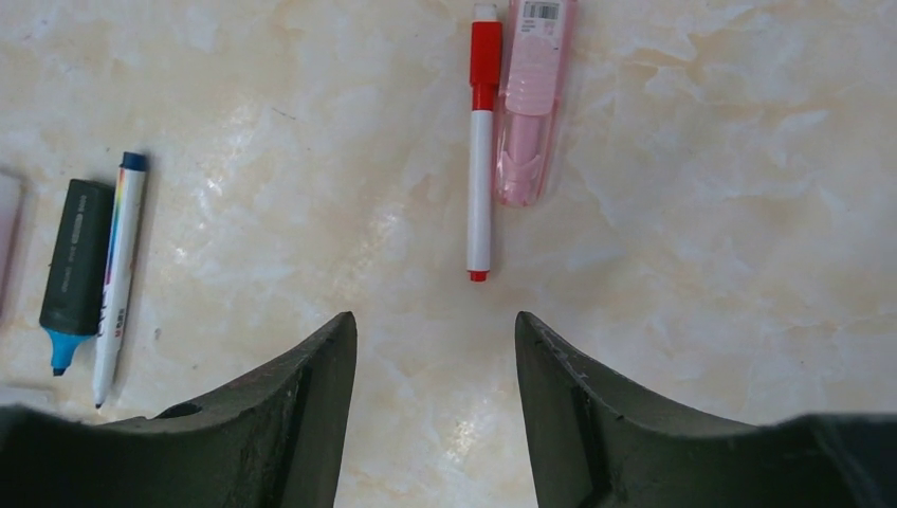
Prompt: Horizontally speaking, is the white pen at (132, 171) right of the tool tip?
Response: No

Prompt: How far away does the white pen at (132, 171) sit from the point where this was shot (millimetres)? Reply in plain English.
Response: It's 212 millimeters away.

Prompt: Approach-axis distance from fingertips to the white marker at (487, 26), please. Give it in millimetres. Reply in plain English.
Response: Looks like 103 millimeters.

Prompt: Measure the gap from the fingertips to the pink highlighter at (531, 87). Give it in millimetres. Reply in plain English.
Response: My estimate: 100 millimeters.

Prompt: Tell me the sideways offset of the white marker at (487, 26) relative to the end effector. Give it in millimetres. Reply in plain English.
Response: Around 19 millimeters to the right.

